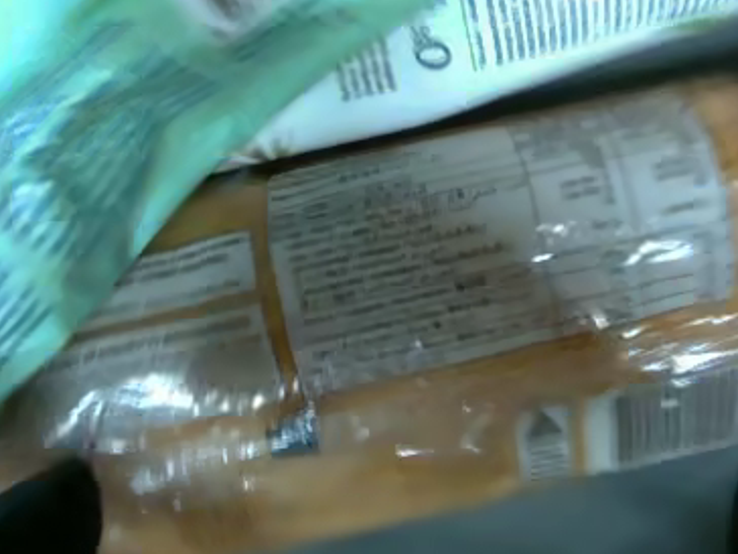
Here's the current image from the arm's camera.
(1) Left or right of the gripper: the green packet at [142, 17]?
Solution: left
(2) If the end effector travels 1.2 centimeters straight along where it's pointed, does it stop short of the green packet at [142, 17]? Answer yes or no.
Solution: yes
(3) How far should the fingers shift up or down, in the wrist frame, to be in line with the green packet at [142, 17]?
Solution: up: 6.2 centimeters
